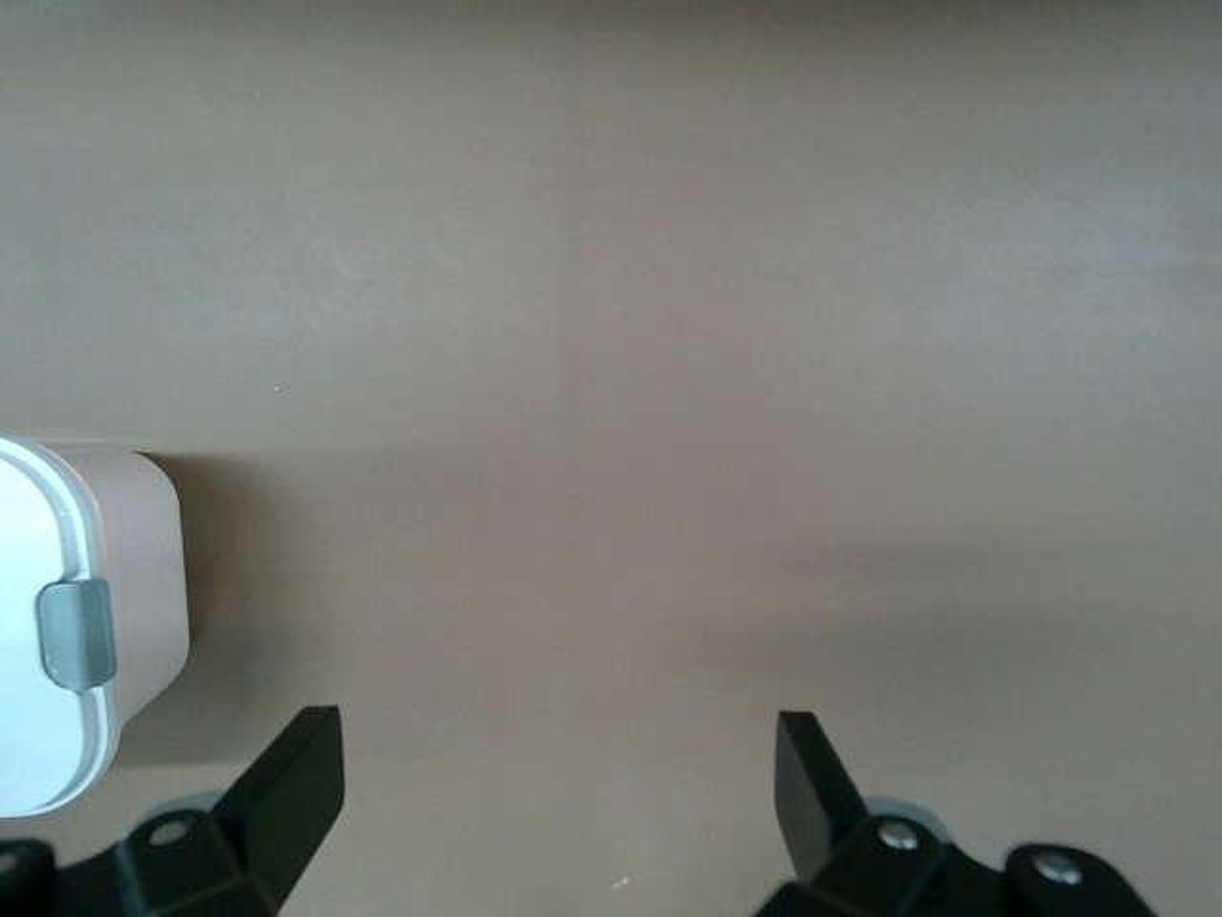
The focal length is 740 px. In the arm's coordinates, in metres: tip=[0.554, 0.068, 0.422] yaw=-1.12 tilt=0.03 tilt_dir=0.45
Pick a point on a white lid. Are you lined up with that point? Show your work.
White lid: pixel (58, 631)
Spot straight below the gripper: (597, 493)
Gap right in the picture ≈ -0.308 m
Gap up in the picture ≈ -0.055 m
Picture right, in the arm's axes = (cos(yaw), sin(yaw)) = (cos(-1.12), sin(-1.12)) = (0.436, -0.900)
Picture up, in the arm's axes = (-sin(yaw), cos(yaw)) = (0.900, 0.436)
Move = gap right × picture right + gap up × picture up = -0.308 × (0.436, -0.900) + (-0.055) × (0.900, 0.436) = (-0.184, 0.253) m
Target = tip + move = (0.554, 0.068) + (-0.184, 0.253) = (0.370, 0.321) m
Length of the move = √((-0.184)² + 0.253²) = 0.313 m
Lined up (within 0.02 m)? 0.313 ≥ 0.02, so no
